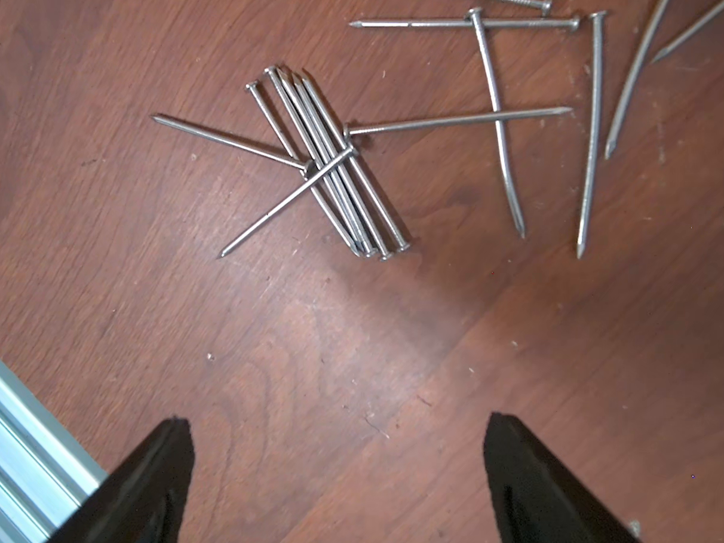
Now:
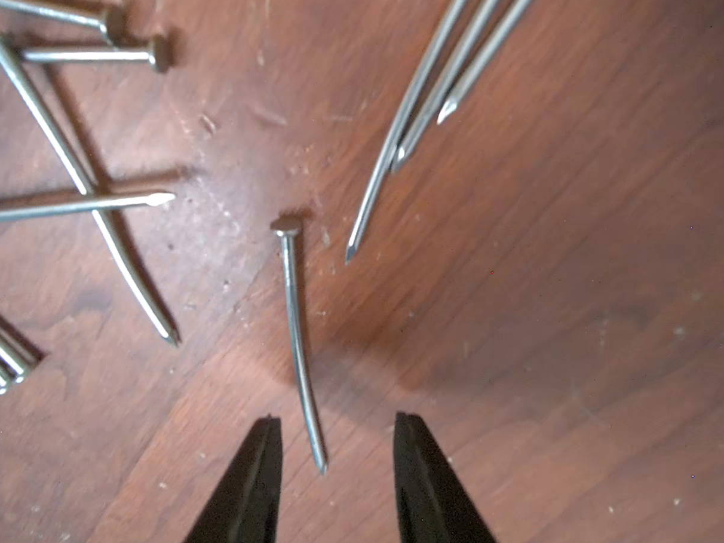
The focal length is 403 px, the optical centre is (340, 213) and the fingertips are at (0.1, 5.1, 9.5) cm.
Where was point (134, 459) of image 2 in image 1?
[454, 342]
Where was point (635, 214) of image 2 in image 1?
out of view
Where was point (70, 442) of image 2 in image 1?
[406, 319]
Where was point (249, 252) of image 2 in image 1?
[595, 165]
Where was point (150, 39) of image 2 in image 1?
[565, 15]
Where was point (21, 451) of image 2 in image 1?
[363, 323]
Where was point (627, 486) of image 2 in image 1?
out of view
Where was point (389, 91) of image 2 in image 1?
out of view
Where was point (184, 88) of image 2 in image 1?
[576, 47]
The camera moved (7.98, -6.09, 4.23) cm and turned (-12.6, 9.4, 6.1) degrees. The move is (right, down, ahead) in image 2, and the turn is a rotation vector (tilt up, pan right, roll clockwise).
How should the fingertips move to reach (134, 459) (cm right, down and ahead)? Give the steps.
Match in image 1: (454, 342)
Lens distortion: small
Corrected for the turn = (454, 342) rotated by (12.6, -9.4, -6.1) degrees = (389, 238)
Shift in x = 389 - 134 = 255 px
Pixels from centre = 389 - 340 = 49 px
Depth = (focal length · move right - pixels from centre · move ahead) / shift = (403 · 7.98 - 49 · 4.23) / 255 = (3215.94 - 207.27) / 255 = 3008.67 / 255 = 11.8 cm
Right of the camera ≈ -6.0 cm
Down from the camera ≈ 6.7 cm
From the fingertips = (right, down, depth) - fingertips = (-6.0, 6.7, 11.8) - (0.1, 5.1, 9.5) = (-6.1, 1.6, 2.3) cm
Between the fingers? no
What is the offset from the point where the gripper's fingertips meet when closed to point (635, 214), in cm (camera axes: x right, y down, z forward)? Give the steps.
Match in image 1: out of view, so can't triangulate
Depth ≈ 8.8 cm
Right of the camera = (x - centre x) · depth / focal length = (635 - 340) · 8.8 / 403 = 6.4 cm
Down from the camera = (y - centre y) · depth / focal length = (214 - 213) · 8.8 / 403 = 0.0 cm
From the fingertips = (right, down, depth) - fingertips = (6.4, 0.0, 8.8) - (0.1, 5.1, 9.5) = (6.3, -5.1, -0.7) cm
Between the fingers? no
